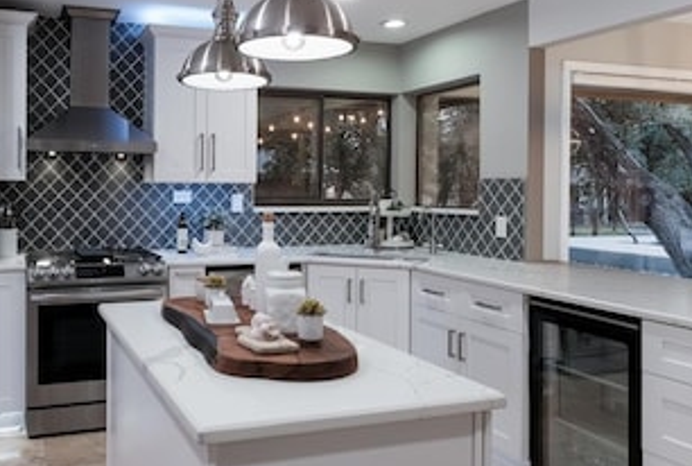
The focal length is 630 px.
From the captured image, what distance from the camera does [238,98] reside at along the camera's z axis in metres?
4.12

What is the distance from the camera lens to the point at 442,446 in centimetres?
149

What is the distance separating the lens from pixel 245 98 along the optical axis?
4.15 meters

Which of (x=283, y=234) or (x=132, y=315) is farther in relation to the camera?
(x=283, y=234)

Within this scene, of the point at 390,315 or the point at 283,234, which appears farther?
the point at 283,234

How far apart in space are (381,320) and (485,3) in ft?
6.52

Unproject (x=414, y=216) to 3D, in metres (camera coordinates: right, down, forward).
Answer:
(0.47, -0.14, 4.96)

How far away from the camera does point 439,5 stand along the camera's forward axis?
3.91 metres

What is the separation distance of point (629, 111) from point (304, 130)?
2.15m

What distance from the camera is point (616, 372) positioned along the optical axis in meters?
2.80

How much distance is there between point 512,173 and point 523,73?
1.90 feet

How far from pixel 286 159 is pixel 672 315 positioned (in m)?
2.80

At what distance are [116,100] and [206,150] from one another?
0.71 metres

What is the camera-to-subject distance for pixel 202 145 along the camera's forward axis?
13.2 feet

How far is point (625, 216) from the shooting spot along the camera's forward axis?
4644mm

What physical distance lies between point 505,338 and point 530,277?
35 cm

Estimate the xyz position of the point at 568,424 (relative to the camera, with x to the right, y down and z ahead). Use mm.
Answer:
(917, 812, 3079)

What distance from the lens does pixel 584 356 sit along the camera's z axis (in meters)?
2.95

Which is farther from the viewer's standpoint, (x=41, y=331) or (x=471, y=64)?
(x=471, y=64)

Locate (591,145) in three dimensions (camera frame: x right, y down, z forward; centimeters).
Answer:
(151, -58, 442)

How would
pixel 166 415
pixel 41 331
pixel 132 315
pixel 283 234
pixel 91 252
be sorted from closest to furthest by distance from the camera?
pixel 166 415 → pixel 132 315 → pixel 41 331 → pixel 91 252 → pixel 283 234

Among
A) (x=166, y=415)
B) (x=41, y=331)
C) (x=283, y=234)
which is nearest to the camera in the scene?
(x=166, y=415)

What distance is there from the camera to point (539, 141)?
154 inches
